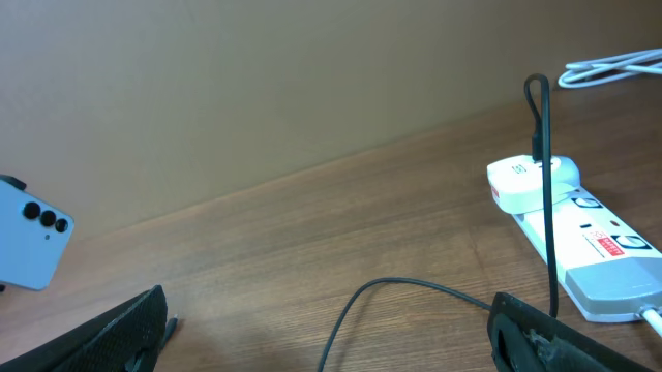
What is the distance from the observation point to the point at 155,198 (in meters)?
0.689

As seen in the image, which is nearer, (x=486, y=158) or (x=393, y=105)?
(x=486, y=158)

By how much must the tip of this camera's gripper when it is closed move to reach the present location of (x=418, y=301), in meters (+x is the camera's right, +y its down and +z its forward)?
(0.080, 0.068, 0.201)

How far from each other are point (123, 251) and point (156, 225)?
75mm

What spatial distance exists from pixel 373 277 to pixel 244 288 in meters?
0.159

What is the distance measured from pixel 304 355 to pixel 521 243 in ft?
0.727

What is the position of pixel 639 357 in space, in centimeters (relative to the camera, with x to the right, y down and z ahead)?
(19.0, 10.5, 20.3)

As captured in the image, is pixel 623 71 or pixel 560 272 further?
pixel 623 71

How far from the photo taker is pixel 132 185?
0.676 m

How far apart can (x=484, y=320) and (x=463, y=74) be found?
0.419 metres

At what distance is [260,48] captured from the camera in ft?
1.769

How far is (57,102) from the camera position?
596 millimetres

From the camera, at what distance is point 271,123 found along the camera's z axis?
60.1 cm

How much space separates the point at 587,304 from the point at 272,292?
283 millimetres

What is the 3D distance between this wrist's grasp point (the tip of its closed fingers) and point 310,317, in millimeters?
248

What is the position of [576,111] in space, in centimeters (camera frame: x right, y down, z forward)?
(35.0, -10.4, 46.8)

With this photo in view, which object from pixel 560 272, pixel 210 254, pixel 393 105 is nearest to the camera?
pixel 560 272

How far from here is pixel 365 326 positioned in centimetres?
29.3

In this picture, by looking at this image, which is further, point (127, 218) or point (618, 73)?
point (127, 218)

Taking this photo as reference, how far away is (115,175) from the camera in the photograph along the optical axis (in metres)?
0.665

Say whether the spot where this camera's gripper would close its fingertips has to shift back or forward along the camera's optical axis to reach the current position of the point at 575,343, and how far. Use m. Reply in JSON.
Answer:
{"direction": "back", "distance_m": 0.030}

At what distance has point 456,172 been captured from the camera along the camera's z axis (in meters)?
0.447

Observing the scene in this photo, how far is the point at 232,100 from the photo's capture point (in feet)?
1.911

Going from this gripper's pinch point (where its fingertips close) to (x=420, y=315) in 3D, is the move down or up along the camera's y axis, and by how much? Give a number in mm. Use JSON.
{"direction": "down", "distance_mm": 76}

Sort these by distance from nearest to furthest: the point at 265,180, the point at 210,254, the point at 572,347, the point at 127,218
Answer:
the point at 572,347 → the point at 210,254 → the point at 265,180 → the point at 127,218

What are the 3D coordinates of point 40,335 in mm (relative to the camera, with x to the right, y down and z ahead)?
(-410, 216, 475)

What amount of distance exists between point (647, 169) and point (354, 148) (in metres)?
0.396
